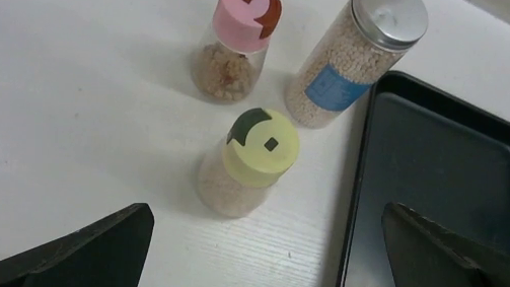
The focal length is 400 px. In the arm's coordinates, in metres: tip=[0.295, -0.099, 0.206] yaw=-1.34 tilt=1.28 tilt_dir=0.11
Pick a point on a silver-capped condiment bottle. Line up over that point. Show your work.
Silver-capped condiment bottle: at (381, 21)
Where the gripper would land: (186, 272)
Offset right in the image: about 0.097 m
Offset up in the image: about 0.154 m
Image right, in the arm's axes = (cos(yaw), sin(yaw)) = (cos(-1.34), sin(-1.34)) = (0.229, -0.973)
Image up, in the arm's axes = (-sin(yaw), cos(yaw)) = (0.973, 0.229)
Move = offset right * image right + offset up * image up = 0.097 * (0.229, -0.973) + 0.154 * (0.973, 0.229) = (0.172, -0.059) m
Target = tip + move = (0.295, -0.099) + (0.172, -0.059) = (0.467, -0.158) m
Length of the move = sqrt(0.172^2 + (-0.059)^2) = 0.182 m
Lined up to begin with (within 0.02 m)? 0.182 >= 0.02, so no
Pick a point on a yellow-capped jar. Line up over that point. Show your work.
Yellow-capped jar: at (246, 163)
Where the gripper would land: (186, 272)
Offset right in the image: about 0.017 m
Offset up in the image: about 0.057 m
Image right, in the arm's axes = (cos(yaw), sin(yaw)) = (cos(-1.34), sin(-1.34)) = (0.229, -0.973)
Image up, in the arm's axes = (-sin(yaw), cos(yaw)) = (0.973, 0.229)
Move = offset right * image right + offset up * image up = 0.017 * (0.229, -0.973) + 0.057 * (0.973, 0.229) = (0.059, -0.003) m
Target = tip + move = (0.295, -0.099) + (0.059, -0.003) = (0.354, -0.102) m
Length of the move = sqrt(0.059^2 + (-0.003)^2) = 0.059 m
Lined up to begin with (within 0.02 m)? 0.059 >= 0.02, so no
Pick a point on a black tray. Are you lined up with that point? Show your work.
Black tray: at (438, 155)
Where the gripper would land: (186, 272)
Offset right in the image: about 0.269 m
Offset up in the image: about 0.137 m
Image right, in the arm's axes = (cos(yaw), sin(yaw)) = (cos(-1.34), sin(-1.34)) = (0.229, -0.973)
Image up, in the arm's axes = (-sin(yaw), cos(yaw)) = (0.973, 0.229)
Move = offset right * image right + offset up * image up = 0.269 * (0.229, -0.973) + 0.137 * (0.973, 0.229) = (0.195, -0.230) m
Target = tip + move = (0.295, -0.099) + (0.195, -0.230) = (0.490, -0.329) m
Length of the move = sqrt(0.195^2 + (-0.230)^2) = 0.302 m
Lined up (within 0.02 m)? 0.302 >= 0.02, so no
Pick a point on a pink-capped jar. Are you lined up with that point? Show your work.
Pink-capped jar: at (228, 59)
Where the gripper would land: (186, 272)
Offset right in the image: about 0.010 m
Offset up in the image: about 0.162 m
Image right, in the arm's axes = (cos(yaw), sin(yaw)) = (cos(-1.34), sin(-1.34)) = (0.229, -0.973)
Image up, in the arm's axes = (-sin(yaw), cos(yaw)) = (0.973, 0.229)
Move = offset right * image right + offset up * image up = 0.010 * (0.229, -0.973) + 0.162 * (0.973, 0.229) = (0.160, 0.027) m
Target = tip + move = (0.295, -0.099) + (0.160, 0.027) = (0.455, -0.072) m
Length of the move = sqrt(0.160^2 + 0.027^2) = 0.162 m
Lined up (within 0.02 m)? 0.162 >= 0.02, so no
